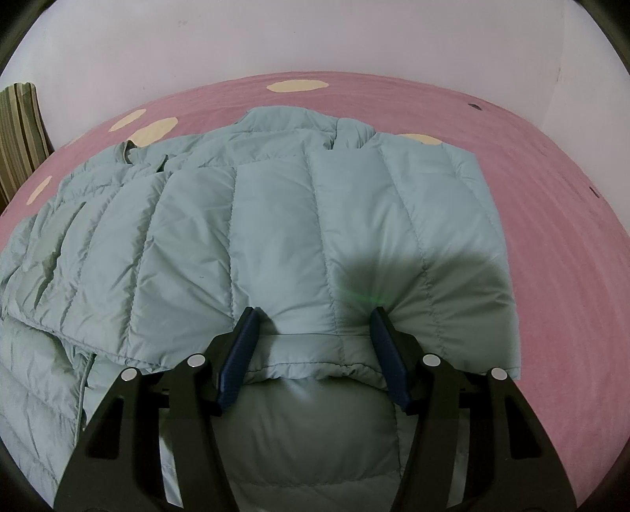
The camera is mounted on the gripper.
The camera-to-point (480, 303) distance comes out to 0.099 metres.
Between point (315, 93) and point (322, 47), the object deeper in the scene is point (322, 47).
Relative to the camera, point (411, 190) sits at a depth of 0.139 metres.
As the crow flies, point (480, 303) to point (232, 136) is 0.231 metres.
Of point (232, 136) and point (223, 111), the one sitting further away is point (223, 111).
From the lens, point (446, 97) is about 0.394 metres away.
